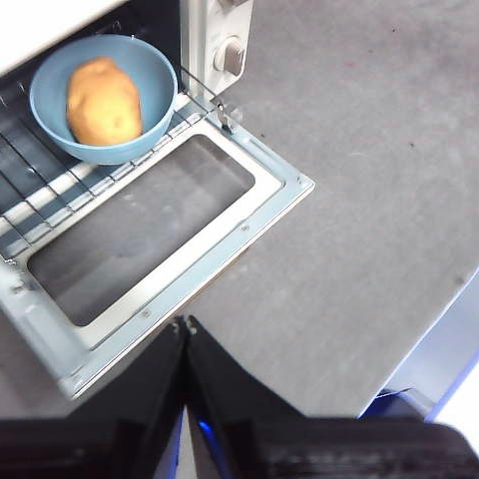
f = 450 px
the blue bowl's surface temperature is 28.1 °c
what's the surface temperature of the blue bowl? 28.1 °c
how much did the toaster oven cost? can't tell from the photo
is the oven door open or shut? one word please open
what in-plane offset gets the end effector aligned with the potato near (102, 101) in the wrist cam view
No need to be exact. Left 7 cm; up 5 cm
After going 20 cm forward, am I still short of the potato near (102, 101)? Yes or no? Yes
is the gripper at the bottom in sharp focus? no, it's a bit blurry
